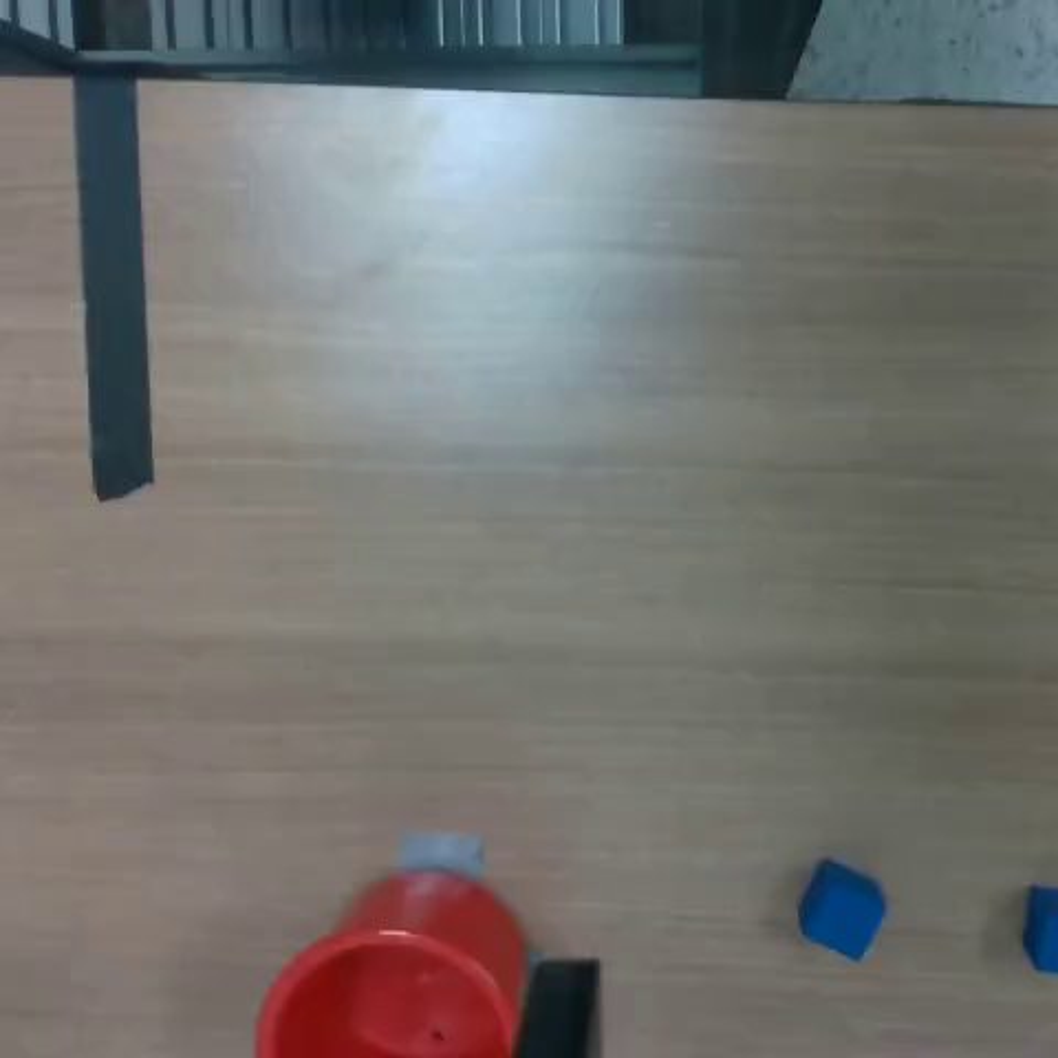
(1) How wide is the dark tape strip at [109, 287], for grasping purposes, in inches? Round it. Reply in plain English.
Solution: To grasp the dark tape strip at [109, 287], the gripper must open about 1 in.
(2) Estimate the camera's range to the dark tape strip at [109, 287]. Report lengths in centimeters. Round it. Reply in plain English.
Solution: Along the camera's viewing axis, the dark tape strip at [109, 287] is 51 cm out.
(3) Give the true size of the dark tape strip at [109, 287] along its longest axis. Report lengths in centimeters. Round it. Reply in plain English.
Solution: At full length, the dark tape strip at [109, 287] measures close to 16 cm.
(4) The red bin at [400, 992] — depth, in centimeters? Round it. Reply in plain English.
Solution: The distance between the lens and the red bin at [400, 992] is 55 cm.
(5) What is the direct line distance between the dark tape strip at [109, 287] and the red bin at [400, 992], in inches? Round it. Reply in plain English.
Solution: The straight-line distance between the dark tape strip at [109, 287] and the red bin at [400, 992] is 12 in.
